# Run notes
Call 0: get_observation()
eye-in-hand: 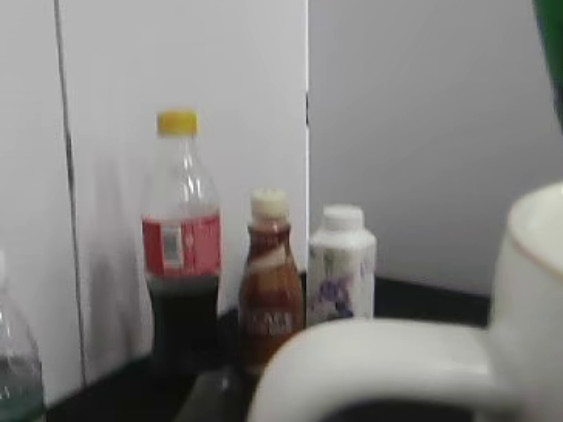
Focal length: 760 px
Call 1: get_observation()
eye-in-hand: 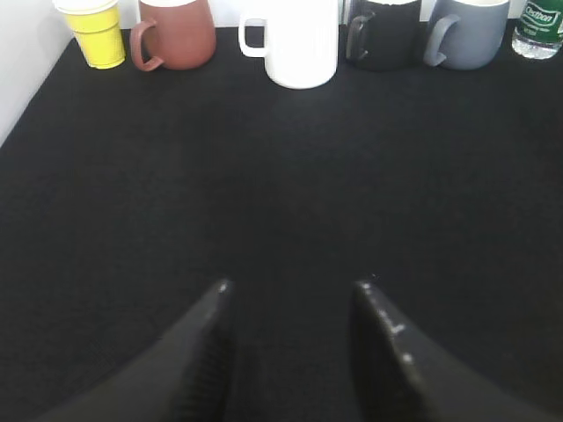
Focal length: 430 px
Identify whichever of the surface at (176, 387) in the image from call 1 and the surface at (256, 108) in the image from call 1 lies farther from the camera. In terms of distance to the camera, between the surface at (176, 387) in the image from call 1 and the surface at (256, 108) in the image from call 1 the larger belongs to the surface at (256, 108) in the image from call 1.
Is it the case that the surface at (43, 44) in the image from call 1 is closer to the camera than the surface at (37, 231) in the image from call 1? no
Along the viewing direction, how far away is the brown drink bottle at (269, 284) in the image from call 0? The brown drink bottle at (269, 284) in the image from call 0 appears at a camera distance of 0.63 m.
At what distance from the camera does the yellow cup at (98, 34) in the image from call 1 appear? The range from the camera to the yellow cup at (98, 34) in the image from call 1 is 0.54 m.
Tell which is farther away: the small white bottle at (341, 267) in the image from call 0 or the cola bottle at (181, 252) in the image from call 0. Comparing the small white bottle at (341, 267) in the image from call 0 with the cola bottle at (181, 252) in the image from call 0, the object at greater depth is the small white bottle.
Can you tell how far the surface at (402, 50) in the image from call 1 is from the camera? Measured from the camera, the surface at (402, 50) in the image from call 1 is 0.54 m away.
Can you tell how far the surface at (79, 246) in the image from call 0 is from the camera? In camera coordinates, the surface at (79, 246) in the image from call 0 has a depth of 0.61 m.
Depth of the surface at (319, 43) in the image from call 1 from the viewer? The camera sees the surface at (319, 43) in the image from call 1 at a depth of 0.50 m.
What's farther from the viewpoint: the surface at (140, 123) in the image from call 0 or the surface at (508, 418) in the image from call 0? Comparing how far the surface at (140, 123) in the image from call 0 and the surface at (508, 418) in the image from call 0 are from the camera, the farther is the surface at (140, 123) in the image from call 0.
